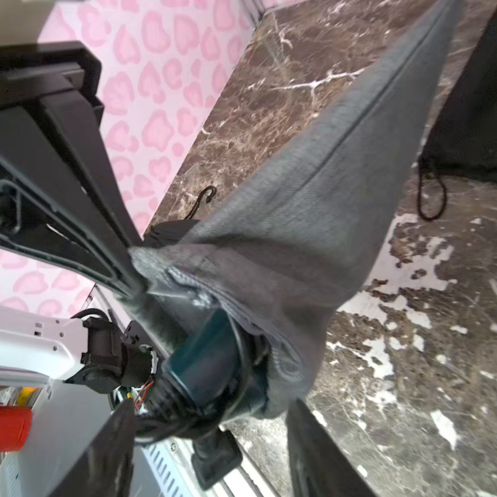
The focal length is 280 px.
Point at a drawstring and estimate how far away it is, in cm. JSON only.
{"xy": [426, 168], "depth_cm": 32.4}
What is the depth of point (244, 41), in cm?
74.8
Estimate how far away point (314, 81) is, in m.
0.495
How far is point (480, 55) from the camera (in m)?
0.317
